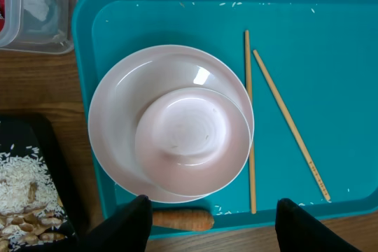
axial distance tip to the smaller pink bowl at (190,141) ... 174 mm
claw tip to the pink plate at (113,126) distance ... 200 mm
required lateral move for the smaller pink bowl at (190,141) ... left
